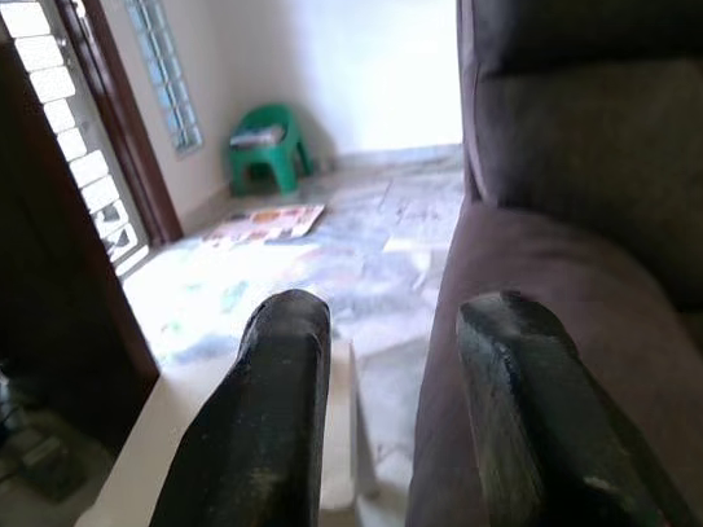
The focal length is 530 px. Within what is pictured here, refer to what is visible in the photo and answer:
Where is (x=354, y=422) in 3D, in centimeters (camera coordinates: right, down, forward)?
(0.3, 23.0, 74.8)

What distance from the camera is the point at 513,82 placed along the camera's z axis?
2.315 feet

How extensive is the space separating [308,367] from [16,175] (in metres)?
0.90

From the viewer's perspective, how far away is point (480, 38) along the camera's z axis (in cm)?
72.2

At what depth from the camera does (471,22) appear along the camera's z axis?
0.74 metres

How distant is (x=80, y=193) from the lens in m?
0.81

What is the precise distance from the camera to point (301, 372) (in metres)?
0.07

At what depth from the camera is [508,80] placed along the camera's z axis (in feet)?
2.33

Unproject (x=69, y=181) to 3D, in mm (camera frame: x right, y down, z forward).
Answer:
(-428, -123, 795)

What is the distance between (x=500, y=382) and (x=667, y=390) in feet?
1.29

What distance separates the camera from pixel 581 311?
475 mm

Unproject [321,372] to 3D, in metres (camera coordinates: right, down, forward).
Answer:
(-0.005, 0.017, 0.079)

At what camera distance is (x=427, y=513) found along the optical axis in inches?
12.85

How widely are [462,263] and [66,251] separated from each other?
0.62m

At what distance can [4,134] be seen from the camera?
768 millimetres
